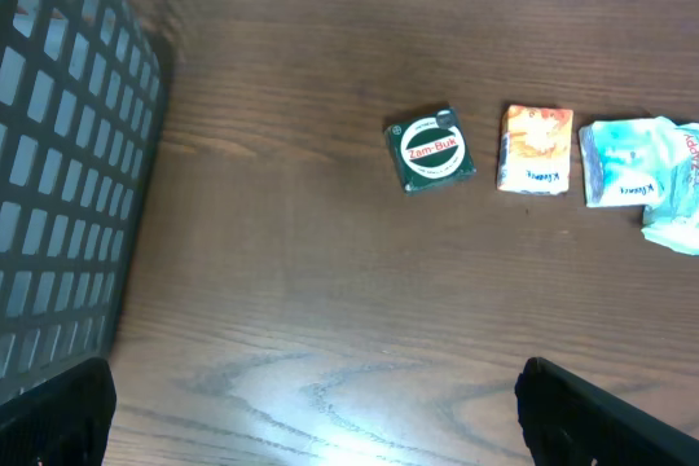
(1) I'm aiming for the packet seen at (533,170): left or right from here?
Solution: Right
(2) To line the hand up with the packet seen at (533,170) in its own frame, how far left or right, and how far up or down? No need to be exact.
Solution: Right 193 mm and down 37 mm
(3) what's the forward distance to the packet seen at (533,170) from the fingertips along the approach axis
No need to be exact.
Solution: 279 mm
